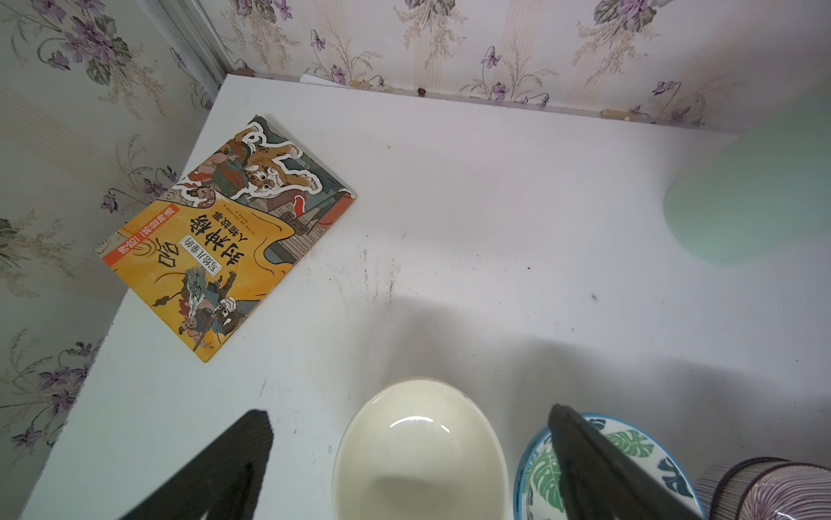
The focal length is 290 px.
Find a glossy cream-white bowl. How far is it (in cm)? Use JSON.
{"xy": [420, 461], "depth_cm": 23.5}
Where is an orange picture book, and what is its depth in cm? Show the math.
Pixel: (203, 253)
Opposite edges: (179, 180), (281, 279)
Size in pixels = √((281 − 179)² + (279 − 180)²) = 142 px
Physical size ≈ 17.0 cm
Distance from the camera = focal length × physical size ÷ size in pixels = 290 × 17.0 ÷ 142 = 34.7 cm
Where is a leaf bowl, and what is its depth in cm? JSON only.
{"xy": [538, 499], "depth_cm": 22.7}
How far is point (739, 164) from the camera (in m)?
0.26
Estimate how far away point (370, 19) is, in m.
0.36
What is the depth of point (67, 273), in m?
0.32
